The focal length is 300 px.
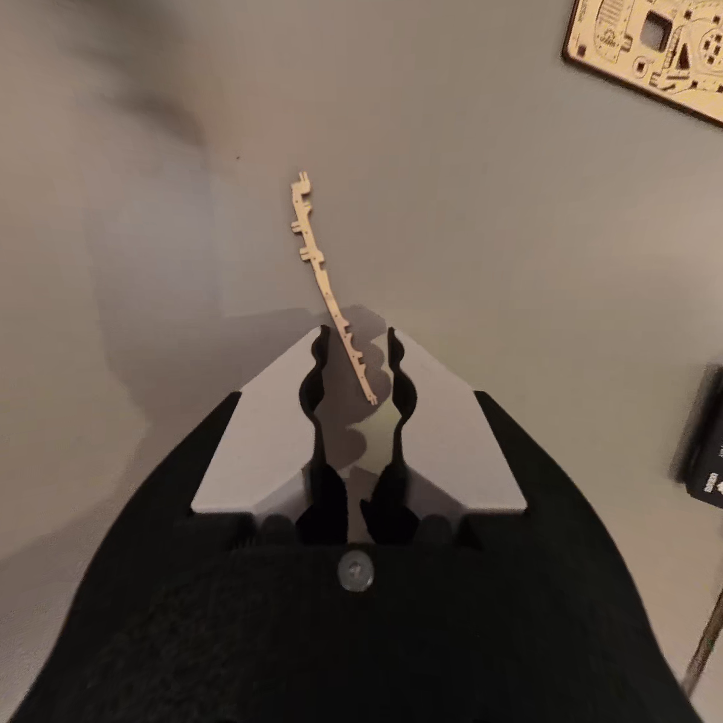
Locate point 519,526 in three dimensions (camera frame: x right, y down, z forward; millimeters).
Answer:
(31, 32, 59)

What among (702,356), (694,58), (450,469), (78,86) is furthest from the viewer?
(702,356)

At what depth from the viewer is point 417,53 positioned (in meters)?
0.136

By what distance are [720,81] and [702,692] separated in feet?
1.727

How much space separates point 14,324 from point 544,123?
26.3 centimetres

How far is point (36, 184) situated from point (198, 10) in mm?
94

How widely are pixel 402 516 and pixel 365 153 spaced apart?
199 mm

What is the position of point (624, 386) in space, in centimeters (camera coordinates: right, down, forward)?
(17.4, 1.7, 20.0)

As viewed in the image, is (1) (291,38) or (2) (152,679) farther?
(1) (291,38)

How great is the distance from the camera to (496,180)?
0.155 metres

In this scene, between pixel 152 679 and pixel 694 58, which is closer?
pixel 152 679

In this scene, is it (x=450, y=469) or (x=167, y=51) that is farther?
(x=167, y=51)

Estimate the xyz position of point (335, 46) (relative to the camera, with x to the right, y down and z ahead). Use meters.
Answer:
(-0.011, -0.135, 0.130)

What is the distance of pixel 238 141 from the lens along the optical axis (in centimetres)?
13.1

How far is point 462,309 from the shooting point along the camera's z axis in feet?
0.549

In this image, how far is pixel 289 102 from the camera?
0.430ft

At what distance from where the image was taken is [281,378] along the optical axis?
100 mm

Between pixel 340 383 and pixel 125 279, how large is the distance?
109 millimetres

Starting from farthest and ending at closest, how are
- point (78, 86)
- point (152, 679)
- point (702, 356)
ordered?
1. point (702, 356)
2. point (78, 86)
3. point (152, 679)

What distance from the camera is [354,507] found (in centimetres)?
18.2

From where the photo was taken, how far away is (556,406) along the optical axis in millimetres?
194

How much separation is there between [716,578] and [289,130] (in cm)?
47.1

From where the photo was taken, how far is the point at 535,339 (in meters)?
0.180
